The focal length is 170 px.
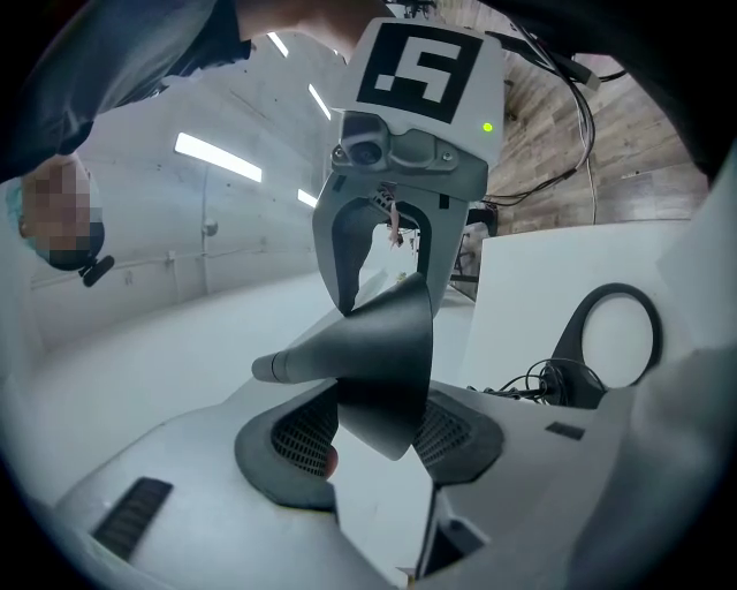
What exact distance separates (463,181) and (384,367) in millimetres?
119

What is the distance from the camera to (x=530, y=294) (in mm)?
291

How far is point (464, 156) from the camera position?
0.078m

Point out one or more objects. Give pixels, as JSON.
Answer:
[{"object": "black ring", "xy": [567, 350]}]

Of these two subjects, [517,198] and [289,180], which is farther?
[289,180]

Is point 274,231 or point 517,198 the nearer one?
point 517,198

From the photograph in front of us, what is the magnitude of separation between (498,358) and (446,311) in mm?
1198

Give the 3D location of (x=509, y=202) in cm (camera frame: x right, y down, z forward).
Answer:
(132.8, -87.7, 127.6)

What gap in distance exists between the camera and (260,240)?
2.542m

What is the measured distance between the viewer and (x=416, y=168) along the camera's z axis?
8.6 centimetres

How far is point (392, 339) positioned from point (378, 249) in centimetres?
469.6

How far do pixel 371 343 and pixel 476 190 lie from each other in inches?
4.43

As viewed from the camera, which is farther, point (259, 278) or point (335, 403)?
point (259, 278)

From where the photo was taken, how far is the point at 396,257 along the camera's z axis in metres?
4.484

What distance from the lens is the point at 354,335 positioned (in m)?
0.111

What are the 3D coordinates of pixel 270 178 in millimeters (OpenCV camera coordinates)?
(-1820, -2117, 2559)

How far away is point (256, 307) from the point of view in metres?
1.189

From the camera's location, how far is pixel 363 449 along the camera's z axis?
0.398m
